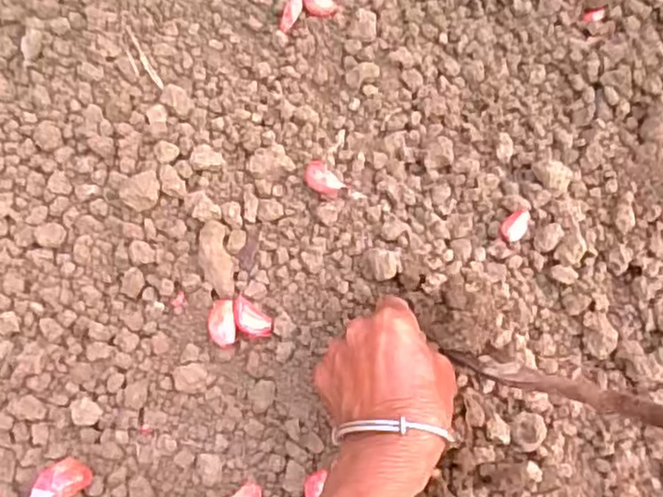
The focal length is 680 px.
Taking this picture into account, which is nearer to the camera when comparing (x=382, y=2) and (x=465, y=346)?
(x=465, y=346)

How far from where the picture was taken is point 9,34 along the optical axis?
55.2 cm

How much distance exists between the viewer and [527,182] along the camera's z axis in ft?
1.64

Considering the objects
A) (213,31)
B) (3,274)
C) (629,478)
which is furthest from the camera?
(213,31)

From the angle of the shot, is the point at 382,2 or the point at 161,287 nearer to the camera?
the point at 161,287

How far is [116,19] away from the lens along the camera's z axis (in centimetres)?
54.6

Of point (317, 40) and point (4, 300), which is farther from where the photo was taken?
point (317, 40)

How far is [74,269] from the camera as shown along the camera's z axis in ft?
1.60

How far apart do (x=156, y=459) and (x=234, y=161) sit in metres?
0.22

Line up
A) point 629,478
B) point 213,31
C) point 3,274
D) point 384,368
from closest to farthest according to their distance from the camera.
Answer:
point 384,368, point 629,478, point 3,274, point 213,31

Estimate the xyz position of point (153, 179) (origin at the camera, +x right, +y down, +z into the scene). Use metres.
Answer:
(-0.130, -0.050, 0.494)

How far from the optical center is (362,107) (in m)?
0.53

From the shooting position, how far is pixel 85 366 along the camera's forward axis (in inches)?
18.43

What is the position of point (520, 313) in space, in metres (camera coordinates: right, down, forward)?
(0.133, 0.046, 0.473)

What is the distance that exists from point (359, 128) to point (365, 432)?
24.2 cm

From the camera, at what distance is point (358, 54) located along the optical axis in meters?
0.53

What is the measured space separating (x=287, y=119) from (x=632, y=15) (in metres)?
0.29

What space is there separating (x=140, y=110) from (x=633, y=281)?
387mm

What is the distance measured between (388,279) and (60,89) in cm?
29.8

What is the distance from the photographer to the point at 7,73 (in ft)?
1.77

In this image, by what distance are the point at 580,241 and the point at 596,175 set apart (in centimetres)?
6.2

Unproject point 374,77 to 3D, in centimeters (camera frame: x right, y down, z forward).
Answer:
(3.4, -13.5, 53.1)

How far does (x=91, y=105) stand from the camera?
52.6 cm
